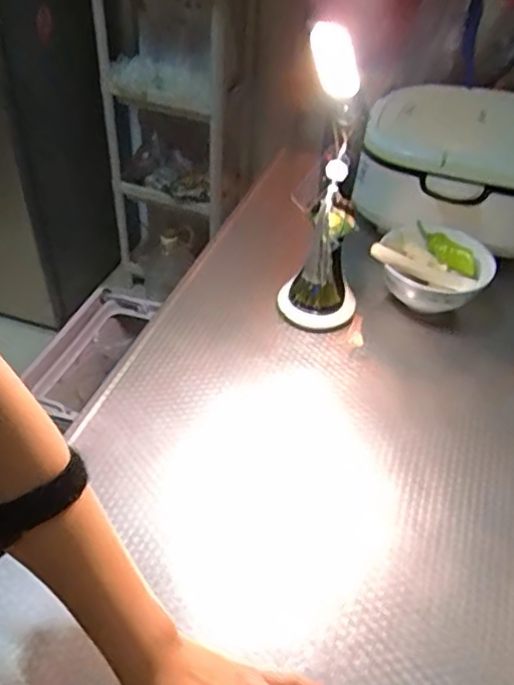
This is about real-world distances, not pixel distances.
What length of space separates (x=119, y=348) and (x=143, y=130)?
1.578m

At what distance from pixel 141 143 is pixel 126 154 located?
0.111 metres

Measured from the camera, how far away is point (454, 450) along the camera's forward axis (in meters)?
0.740

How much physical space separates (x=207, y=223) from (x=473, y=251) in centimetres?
129.4

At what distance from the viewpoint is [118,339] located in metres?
1.030

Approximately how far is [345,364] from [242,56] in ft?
5.597

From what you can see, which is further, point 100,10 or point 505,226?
point 100,10

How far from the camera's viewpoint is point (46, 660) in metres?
0.482

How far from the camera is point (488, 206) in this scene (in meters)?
0.959

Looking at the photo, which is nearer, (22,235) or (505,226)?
(505,226)

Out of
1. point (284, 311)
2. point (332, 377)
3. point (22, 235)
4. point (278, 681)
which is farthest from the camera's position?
point (22, 235)

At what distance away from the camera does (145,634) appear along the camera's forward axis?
40.3 centimetres

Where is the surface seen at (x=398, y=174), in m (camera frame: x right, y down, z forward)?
(0.227, -0.268, 0.978)

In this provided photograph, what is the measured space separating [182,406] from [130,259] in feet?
5.910

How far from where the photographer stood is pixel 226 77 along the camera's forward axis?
2053 mm

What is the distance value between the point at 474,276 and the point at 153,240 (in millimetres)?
1583

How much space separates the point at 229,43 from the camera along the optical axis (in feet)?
6.850

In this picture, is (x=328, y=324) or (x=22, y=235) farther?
(x=22, y=235)

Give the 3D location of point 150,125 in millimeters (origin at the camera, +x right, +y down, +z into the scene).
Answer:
(-405, -823, 2306)

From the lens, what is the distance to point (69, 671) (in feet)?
1.561

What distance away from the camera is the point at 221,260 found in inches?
42.18

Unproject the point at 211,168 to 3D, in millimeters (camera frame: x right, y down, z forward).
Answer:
(-161, -616, 2154)

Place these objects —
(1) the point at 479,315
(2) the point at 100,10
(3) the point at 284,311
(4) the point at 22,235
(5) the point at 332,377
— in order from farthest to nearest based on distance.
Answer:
(2) the point at 100,10
(4) the point at 22,235
(1) the point at 479,315
(3) the point at 284,311
(5) the point at 332,377
